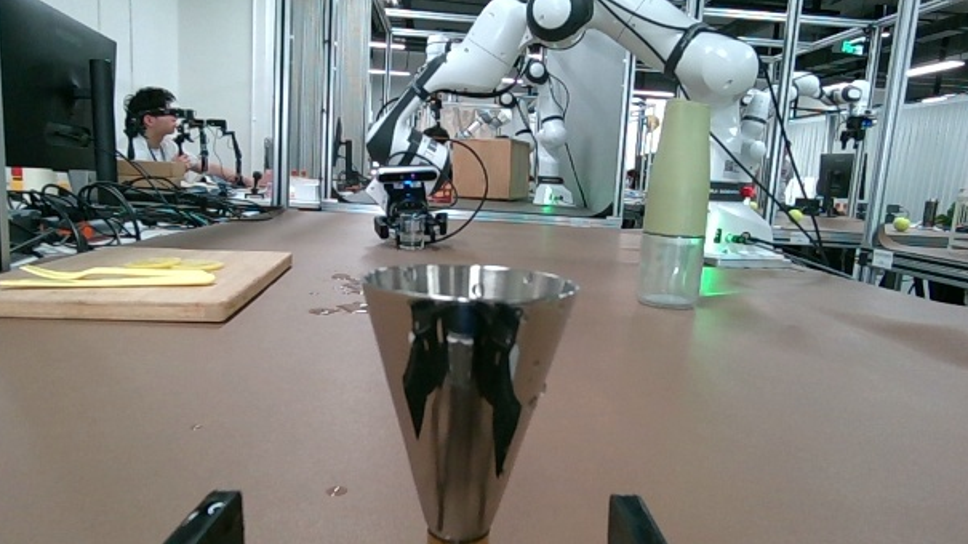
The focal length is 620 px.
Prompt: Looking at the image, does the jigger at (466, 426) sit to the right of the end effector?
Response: Yes.

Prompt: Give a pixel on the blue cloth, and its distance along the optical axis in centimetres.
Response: This photo doesn't show any blue cloth.

